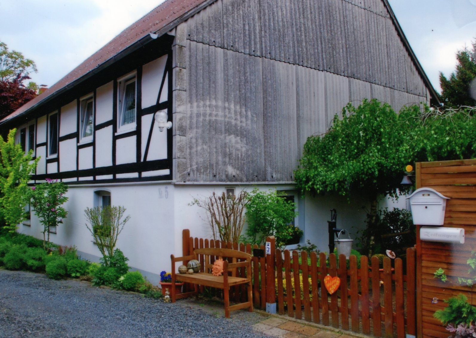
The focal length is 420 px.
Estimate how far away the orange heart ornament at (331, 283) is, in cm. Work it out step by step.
Endpoints: (330, 275), (330, 294)
Real size ≈ 25.2 cm
Apparent size = 294 - 275 = 19 px
Depth = focal length * real size / apparent size = 420 * 25.2 / 19 = 557.1 cm
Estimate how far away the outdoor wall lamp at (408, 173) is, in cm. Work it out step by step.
Endpoints: (411, 165), (405, 185)
Real size ≈ 37.9 cm
Apparent size = sqrt((411 - 405)^2 + (185 - 165)^2) = 21 px
Depth = focal length * real size / apparent size = 420 * 37.9 / 21 = 758.0 cm
